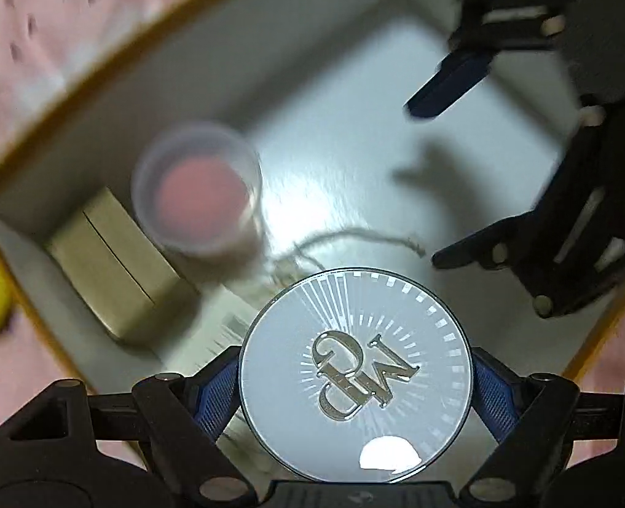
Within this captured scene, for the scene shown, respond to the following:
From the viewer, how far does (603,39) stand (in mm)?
110

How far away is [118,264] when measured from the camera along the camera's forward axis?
189 mm

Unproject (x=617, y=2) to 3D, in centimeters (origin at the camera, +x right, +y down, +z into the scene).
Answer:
(9.1, -7.8, 10.2)

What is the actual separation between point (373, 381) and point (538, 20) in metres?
0.136

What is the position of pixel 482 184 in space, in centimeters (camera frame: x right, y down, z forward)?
(10.4, -4.3, 26.7)

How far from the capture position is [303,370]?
127 mm

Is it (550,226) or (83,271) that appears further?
(83,271)

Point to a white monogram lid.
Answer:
(354,377)

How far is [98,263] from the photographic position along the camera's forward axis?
0.188 metres

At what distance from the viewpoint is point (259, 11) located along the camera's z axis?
7.62 inches

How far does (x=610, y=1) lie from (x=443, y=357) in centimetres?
12.3

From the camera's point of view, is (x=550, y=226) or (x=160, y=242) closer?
(x=550, y=226)

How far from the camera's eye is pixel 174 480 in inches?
2.62

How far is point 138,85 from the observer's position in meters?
0.171

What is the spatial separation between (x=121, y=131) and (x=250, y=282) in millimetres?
95

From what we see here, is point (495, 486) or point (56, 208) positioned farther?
point (56, 208)

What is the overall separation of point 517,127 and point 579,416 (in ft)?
0.786

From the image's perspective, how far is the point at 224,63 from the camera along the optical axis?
20.6cm
